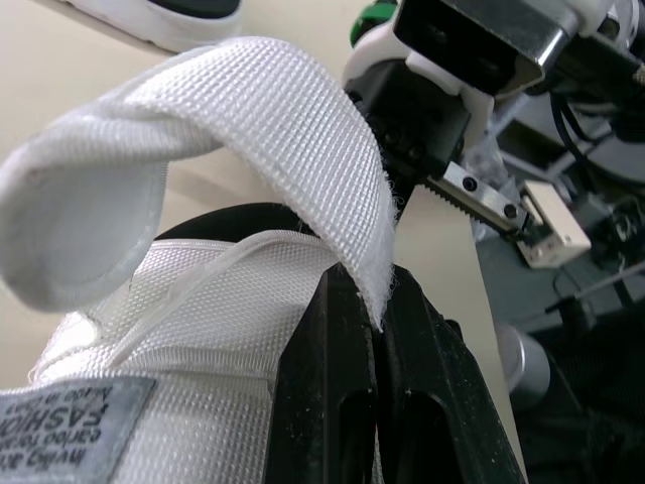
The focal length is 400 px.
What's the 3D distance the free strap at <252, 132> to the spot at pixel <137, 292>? 2.3 inches
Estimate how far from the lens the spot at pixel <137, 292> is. 3.8 inches
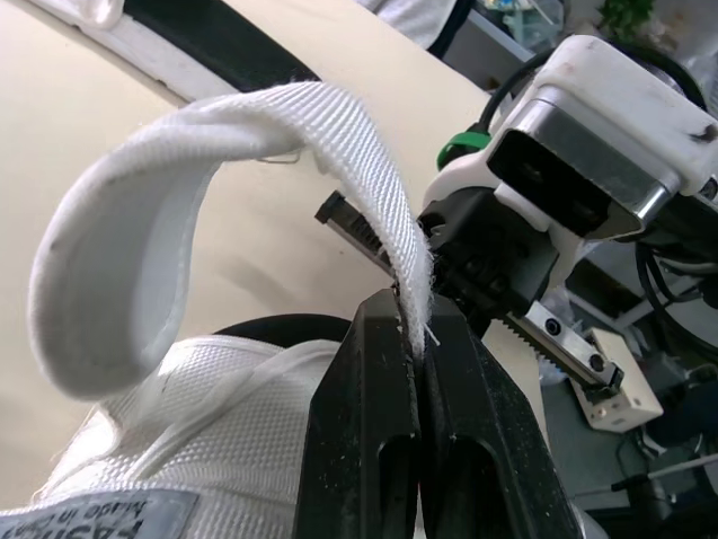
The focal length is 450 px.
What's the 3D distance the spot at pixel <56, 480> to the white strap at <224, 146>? 3.5 inches
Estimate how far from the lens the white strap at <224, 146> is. 2.2 inches
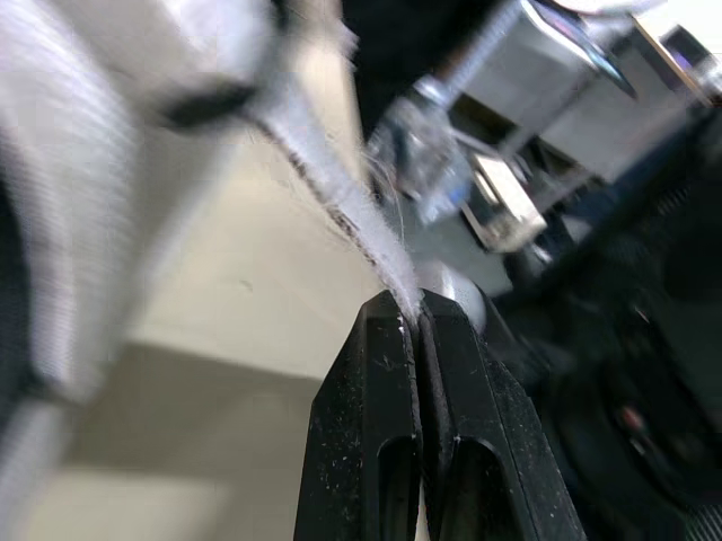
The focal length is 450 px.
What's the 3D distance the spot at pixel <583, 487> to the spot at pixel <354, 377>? 7.2 inches
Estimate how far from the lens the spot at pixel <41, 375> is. 2.8 inches
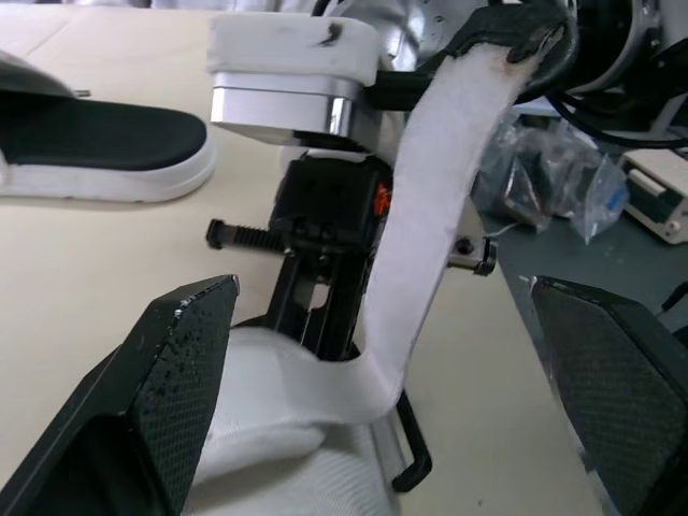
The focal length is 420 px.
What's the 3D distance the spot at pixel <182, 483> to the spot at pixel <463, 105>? 3.7 inches
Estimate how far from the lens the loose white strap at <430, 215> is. 3.8 inches
